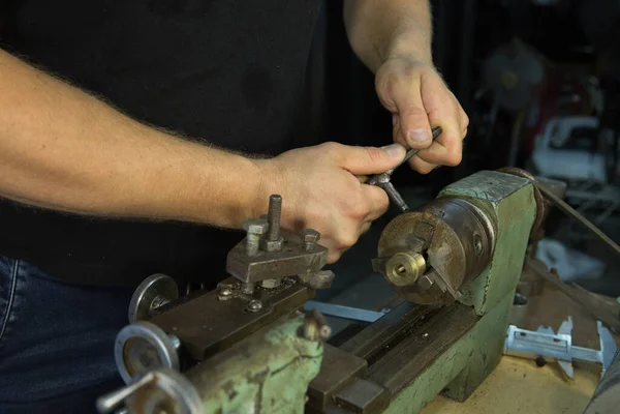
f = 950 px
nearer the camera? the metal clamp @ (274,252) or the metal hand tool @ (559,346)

metal clamp

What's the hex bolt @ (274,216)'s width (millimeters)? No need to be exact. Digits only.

11

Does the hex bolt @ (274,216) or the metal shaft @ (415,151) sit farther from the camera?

metal shaft

